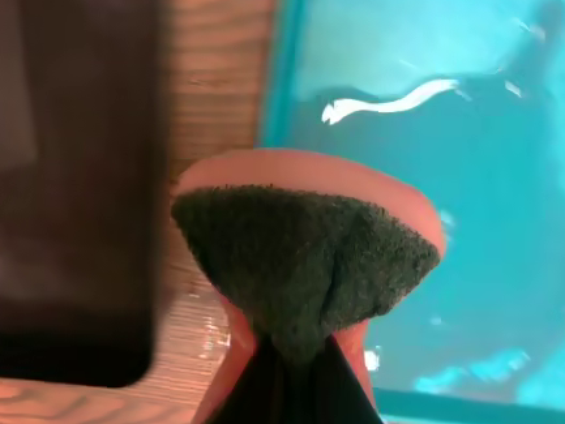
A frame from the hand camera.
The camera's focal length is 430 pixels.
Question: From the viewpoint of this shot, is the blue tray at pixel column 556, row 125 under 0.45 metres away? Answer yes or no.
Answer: yes

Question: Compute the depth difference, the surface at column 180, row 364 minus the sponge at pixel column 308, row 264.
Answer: About 0.198 metres further away.

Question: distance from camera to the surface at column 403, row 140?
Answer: The depth is 0.240 metres.

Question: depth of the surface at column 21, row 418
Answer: 0.303 metres, roughly.

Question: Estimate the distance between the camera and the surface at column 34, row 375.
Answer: 0.247 metres.

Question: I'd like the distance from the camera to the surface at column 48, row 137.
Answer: Maybe 0.244 metres.

